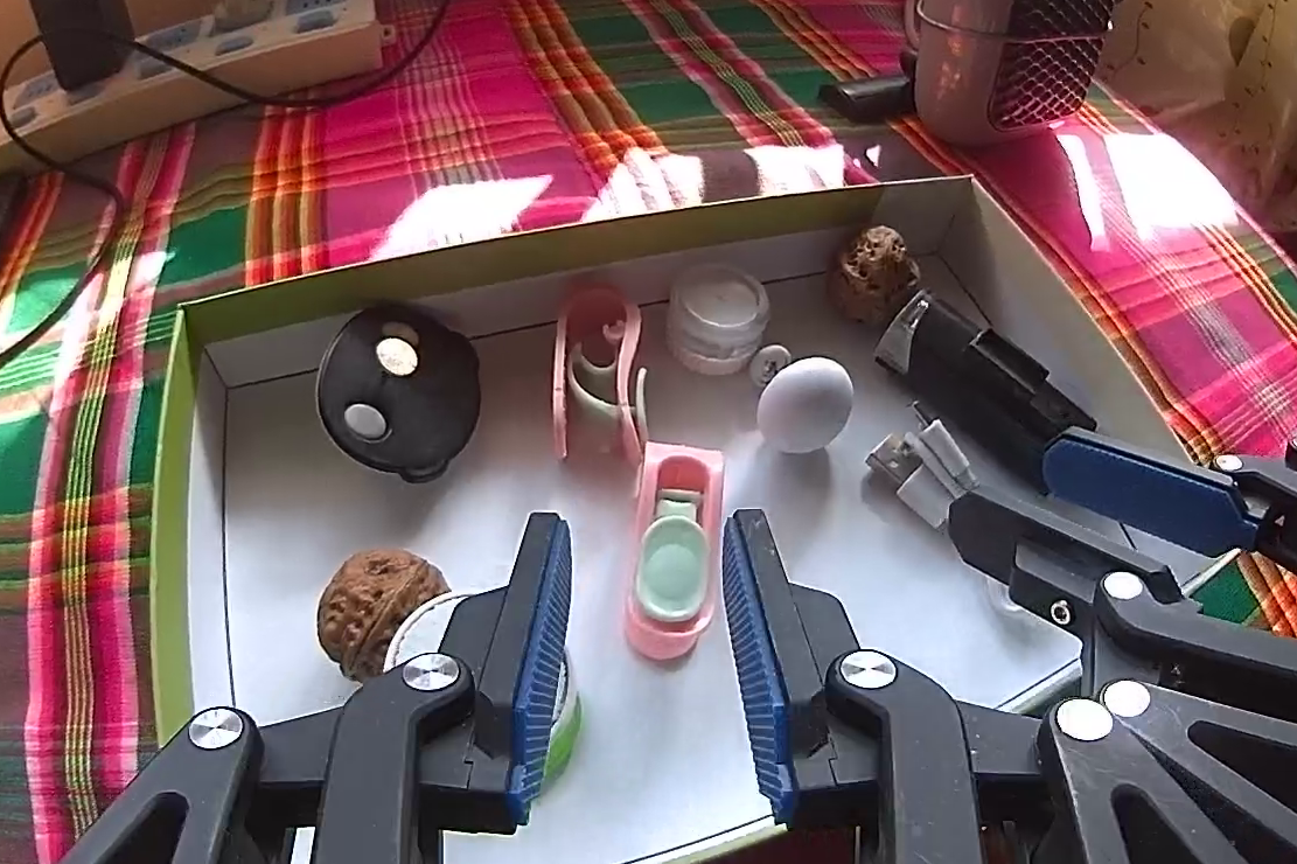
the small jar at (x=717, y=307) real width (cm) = 2.6
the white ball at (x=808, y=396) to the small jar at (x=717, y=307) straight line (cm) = 3.6
